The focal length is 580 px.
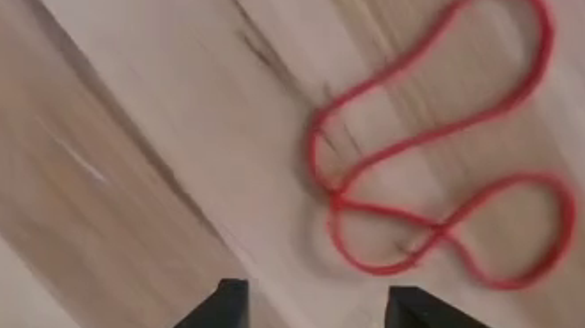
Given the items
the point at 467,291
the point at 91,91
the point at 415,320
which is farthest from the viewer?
the point at 467,291

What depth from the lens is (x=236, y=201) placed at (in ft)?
0.477

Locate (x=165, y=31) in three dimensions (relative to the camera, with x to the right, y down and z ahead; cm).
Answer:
(-3.0, -3.1, 13.6)

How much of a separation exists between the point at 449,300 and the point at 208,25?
9.7 centimetres

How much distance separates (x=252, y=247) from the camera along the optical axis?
0.148 meters

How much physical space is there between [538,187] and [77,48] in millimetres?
122

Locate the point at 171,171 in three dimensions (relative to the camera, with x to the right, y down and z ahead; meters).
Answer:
(-0.030, 0.002, 0.142)

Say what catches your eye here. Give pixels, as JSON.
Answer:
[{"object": "red band", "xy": [436, 132]}]

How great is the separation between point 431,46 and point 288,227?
57 millimetres

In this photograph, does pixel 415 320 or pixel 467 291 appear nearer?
pixel 415 320

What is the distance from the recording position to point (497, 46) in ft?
0.485

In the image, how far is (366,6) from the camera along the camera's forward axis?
142 mm

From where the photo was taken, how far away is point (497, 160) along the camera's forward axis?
0.153 metres

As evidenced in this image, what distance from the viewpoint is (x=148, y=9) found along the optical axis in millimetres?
134

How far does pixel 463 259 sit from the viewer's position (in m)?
0.157

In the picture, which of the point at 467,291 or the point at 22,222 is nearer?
the point at 22,222

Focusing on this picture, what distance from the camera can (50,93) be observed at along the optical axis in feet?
0.441

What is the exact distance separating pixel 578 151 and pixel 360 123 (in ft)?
0.198
